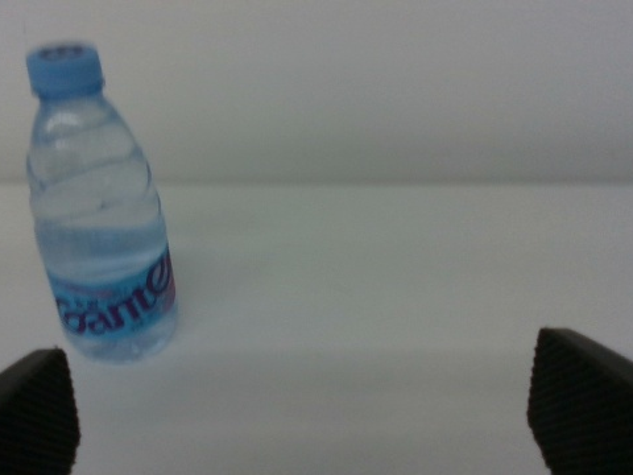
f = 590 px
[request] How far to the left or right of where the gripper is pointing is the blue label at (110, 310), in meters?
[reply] left 0.099
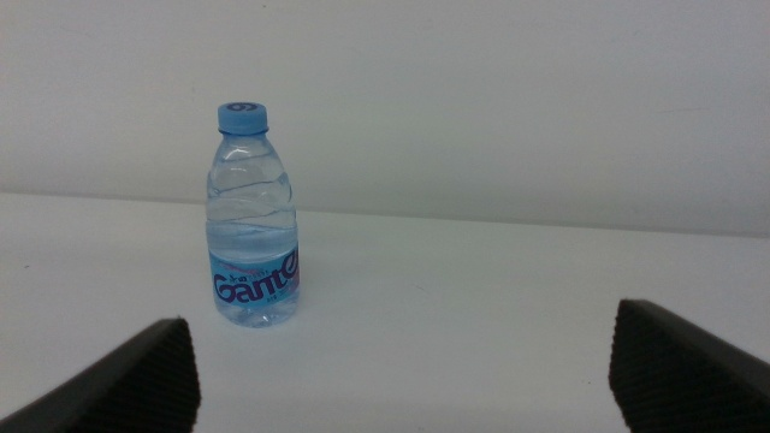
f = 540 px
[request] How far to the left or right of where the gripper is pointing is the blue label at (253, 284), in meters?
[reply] left 0.105
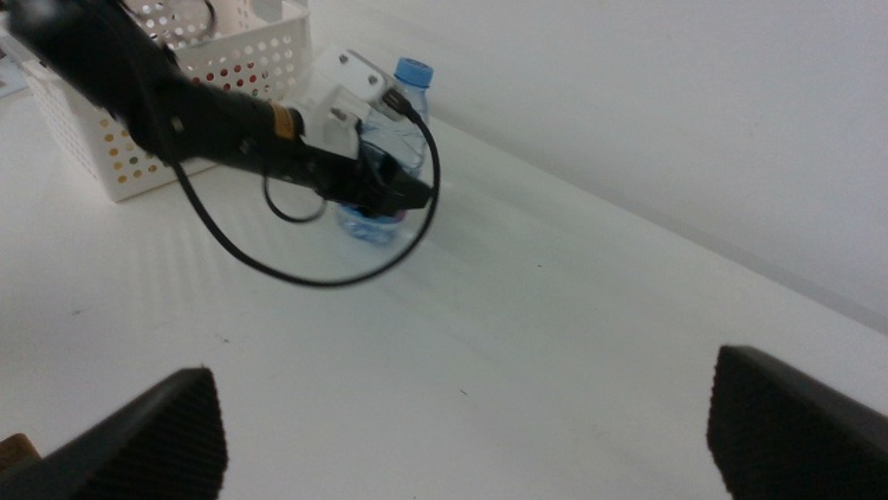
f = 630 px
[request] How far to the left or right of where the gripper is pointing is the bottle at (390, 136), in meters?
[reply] left 0.050
